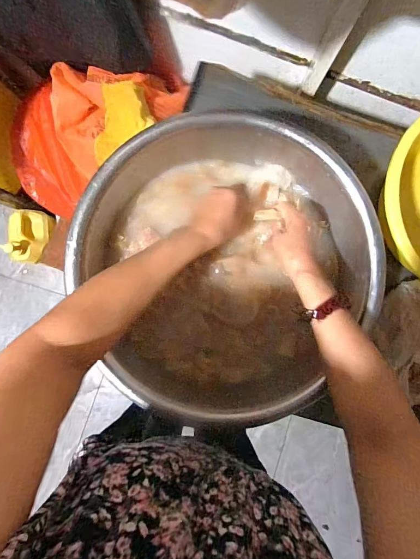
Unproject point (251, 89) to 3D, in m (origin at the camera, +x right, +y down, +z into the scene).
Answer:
(0.083, -0.378, 0.593)

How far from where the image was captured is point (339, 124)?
23.19 inches

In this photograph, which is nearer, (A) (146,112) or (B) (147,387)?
(B) (147,387)

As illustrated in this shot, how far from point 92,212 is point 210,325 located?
242mm

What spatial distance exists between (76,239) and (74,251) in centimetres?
1.6

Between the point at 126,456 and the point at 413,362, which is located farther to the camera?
the point at 413,362

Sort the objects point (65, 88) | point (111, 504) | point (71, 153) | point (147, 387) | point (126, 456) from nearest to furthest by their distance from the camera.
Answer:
point (111, 504) → point (126, 456) → point (147, 387) → point (65, 88) → point (71, 153)

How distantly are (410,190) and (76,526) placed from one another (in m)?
0.700

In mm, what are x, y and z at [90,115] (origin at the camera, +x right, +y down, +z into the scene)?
(-324, -448, 850)

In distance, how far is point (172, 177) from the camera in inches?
21.03

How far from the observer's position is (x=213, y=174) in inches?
21.31

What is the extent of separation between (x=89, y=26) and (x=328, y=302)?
0.835m

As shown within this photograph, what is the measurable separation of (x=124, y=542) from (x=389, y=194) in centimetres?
51.1

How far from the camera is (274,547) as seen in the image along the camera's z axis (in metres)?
0.251

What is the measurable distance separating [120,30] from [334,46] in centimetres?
50.1

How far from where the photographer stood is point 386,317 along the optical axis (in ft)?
1.816

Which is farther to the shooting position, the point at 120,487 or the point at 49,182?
the point at 49,182

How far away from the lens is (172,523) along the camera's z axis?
25.3 cm

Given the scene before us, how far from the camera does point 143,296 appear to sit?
0.380 metres

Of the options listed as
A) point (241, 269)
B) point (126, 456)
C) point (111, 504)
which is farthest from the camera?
point (241, 269)

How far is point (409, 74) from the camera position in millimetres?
657

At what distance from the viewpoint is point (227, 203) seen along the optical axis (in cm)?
44.0

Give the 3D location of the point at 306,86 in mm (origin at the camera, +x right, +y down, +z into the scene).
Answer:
(226, -452, 692)
